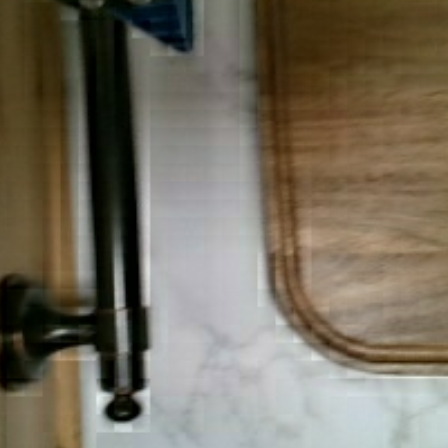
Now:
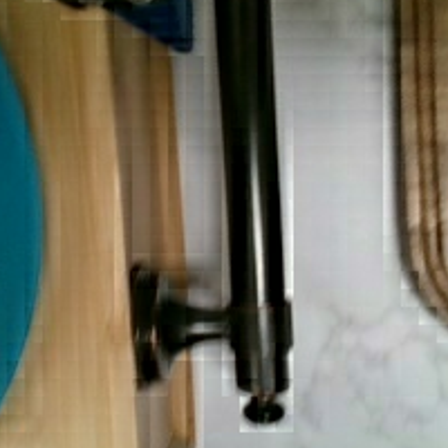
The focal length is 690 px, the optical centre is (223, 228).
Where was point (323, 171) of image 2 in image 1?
[199, 206]
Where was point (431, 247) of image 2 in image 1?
[289, 270]
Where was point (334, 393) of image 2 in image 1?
[211, 410]
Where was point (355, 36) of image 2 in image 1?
[225, 90]
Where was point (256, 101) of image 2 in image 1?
[115, 133]
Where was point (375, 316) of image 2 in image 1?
[246, 337]
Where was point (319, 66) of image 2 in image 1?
[194, 115]
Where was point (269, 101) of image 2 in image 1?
[128, 134]
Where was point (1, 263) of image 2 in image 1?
out of view
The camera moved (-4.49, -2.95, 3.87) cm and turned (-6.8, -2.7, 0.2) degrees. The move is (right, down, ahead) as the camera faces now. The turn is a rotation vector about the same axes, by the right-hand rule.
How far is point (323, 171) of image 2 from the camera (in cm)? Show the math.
In image 1: (199, 206)
Lens distortion: small
Without the rotation = (199, 206) rotated by (6.8, 2.7, -0.2) degrees = (231, 123)
Disparity in x = 231 − 323 = -92 px
Pixels from centre = 231 − 223 = 8 px
Depth = (focal length × move right − pixels from centre × move ahead) / disparity = (690 × (-4.49) − 8 × 3.87) / (-92) = (-3098.1 − 30.96) / (-92) = -3129.06 / (-92) = 34.0 cm
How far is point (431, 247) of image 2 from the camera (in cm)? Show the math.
In image 1: (289, 270)
Lens distortion: small
Without the rotation = (289, 270) rotated by (6.8, 2.7, -0.2) degrees = (322, 188)
Disparity in x = 322 − 431 = -109 px
Pixels from centre = 322 − 223 = 99 px
Depth = (focal length × move right − pixels from centre × move ahead) / disparity = (690 × (-4.49) − 99 × 3.87) / (-109) = (-3098.1 − 383.13) / (-109) = -3481.23 / (-109) = 31.9 cm
